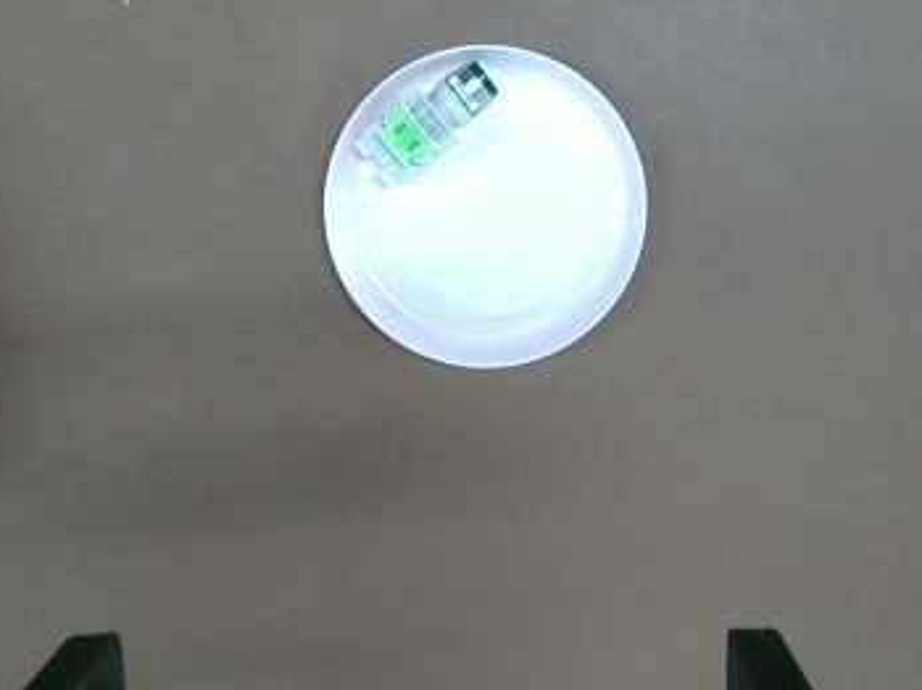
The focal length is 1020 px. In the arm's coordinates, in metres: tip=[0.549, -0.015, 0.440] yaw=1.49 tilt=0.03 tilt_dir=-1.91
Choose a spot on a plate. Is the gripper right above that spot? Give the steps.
Plate: pixel (491, 259)
Where the gripper would land: (486, 294)
Gap right in the image ≈ 0.003 m
Gap up in the image ≈ 0.021 m
Image right, in the arm's axes = (cos(yaw), sin(yaw)) = (cos(1.49), sin(1.49)) = (0.081, 0.997)
Image up, in the arm's axes = (-sin(yaw), cos(yaw)) = (-0.997, 0.081)
Move = gap right · image right + gap up · image up = 0.003 · (0.081, 0.997) + 0.021 · (-0.997, 0.081) = (-0.021, 0.005) m
New position = tip + move = (0.549, -0.015) + (-0.021, 0.005) = (0.528, -0.010) m
Length of the move = √((-0.021)² + 0.005²) = 0.022 m
Lined up (within 0.02 m)? 0.022 ≥ 0.02, so no
